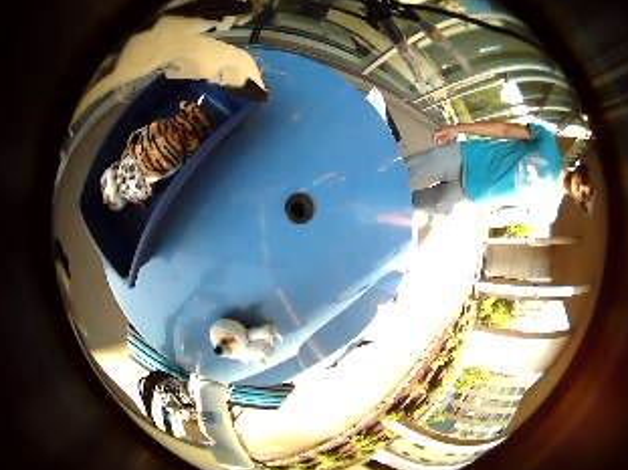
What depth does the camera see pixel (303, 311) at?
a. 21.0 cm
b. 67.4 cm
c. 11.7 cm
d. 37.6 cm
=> d
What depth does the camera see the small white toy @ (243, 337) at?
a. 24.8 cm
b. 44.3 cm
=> a
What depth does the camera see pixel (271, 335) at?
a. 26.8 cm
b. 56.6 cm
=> a
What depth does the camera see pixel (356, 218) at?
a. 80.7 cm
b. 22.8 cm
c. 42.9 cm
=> c
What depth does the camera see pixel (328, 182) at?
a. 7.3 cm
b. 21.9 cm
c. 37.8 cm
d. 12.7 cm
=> c
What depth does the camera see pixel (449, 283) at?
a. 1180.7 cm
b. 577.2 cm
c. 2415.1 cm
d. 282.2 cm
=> d
